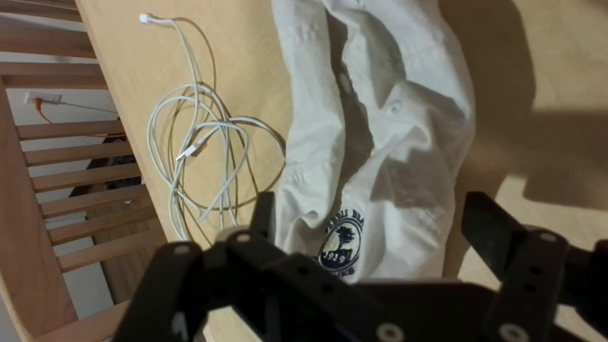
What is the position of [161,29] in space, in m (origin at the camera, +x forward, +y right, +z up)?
(0.366, -0.152, 0.150)

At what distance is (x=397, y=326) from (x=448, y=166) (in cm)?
11.1

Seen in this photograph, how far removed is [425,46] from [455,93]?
0.084ft

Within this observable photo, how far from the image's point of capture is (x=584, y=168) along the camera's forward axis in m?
0.17

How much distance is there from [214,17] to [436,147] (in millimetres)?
250

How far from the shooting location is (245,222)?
314mm

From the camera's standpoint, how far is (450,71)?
15.6 cm

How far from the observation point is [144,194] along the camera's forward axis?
2.041 feet

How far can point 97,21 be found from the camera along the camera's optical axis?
1.473 ft

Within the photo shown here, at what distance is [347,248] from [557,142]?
0.399 feet

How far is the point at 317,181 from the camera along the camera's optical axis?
0.730 feet

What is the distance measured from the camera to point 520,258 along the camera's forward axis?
9.9 centimetres

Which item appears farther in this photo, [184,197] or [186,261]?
[184,197]

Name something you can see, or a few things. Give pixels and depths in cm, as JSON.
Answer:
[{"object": "cap", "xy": [408, 152], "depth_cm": 15.9}]

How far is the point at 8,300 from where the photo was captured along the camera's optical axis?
0.42m

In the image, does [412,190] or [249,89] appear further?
[249,89]

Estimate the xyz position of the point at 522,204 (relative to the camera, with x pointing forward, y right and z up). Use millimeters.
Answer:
(185, 115, -17)
